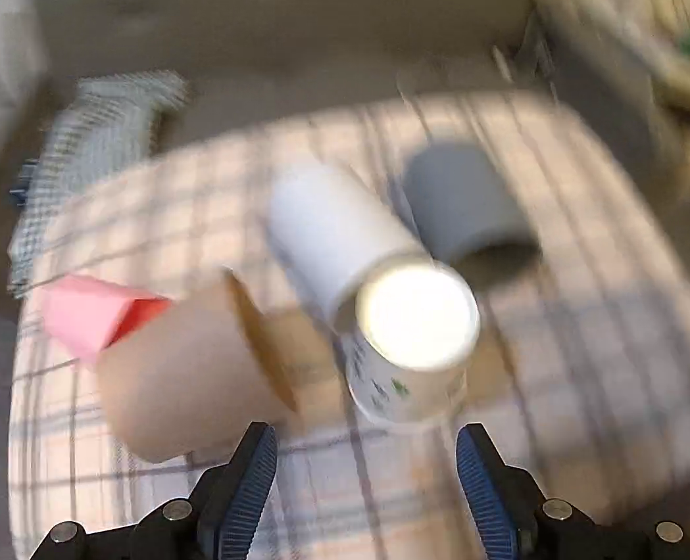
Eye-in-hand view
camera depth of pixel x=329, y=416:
23.0cm
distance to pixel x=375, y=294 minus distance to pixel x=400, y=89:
-53.3cm
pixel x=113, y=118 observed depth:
67.5cm
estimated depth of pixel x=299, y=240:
23.5cm
